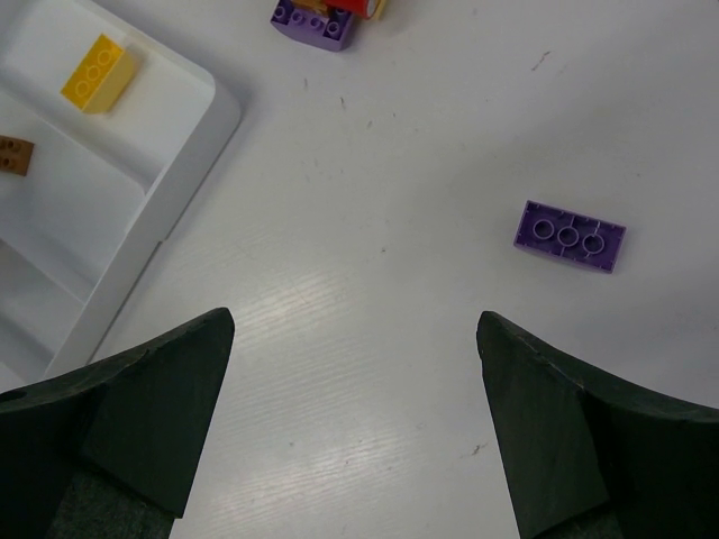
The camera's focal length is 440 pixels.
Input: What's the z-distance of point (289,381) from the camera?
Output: The estimated depth of point (289,381) from the camera is 33.7 cm.
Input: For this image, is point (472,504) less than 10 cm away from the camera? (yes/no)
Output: no
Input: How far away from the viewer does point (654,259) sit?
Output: In camera coordinates, point (654,259) has a depth of 29.5 cm.
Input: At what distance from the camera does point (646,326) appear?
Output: Relative to the camera, point (646,326) sits at a depth of 29.2 cm.
